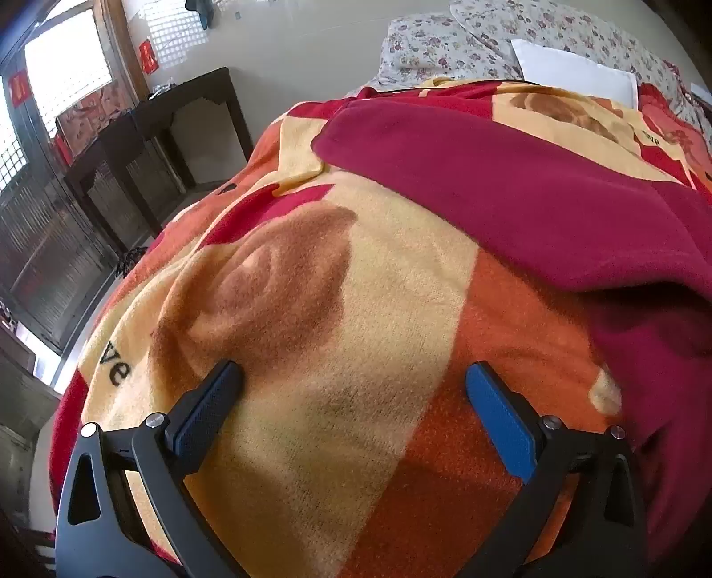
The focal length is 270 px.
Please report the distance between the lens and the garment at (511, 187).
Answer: 13.9 centimetres
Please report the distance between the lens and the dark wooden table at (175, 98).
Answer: 84.4 centimetres
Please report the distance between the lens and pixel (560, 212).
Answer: 11.7 centimetres
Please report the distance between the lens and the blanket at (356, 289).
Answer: 12.2 centimetres
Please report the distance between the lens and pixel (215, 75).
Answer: 97.3 centimetres
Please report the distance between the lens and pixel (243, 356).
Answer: 10.9 centimetres
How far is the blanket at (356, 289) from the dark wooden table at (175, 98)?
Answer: 142.1 centimetres
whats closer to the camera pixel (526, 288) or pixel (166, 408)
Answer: Pixel (166, 408)
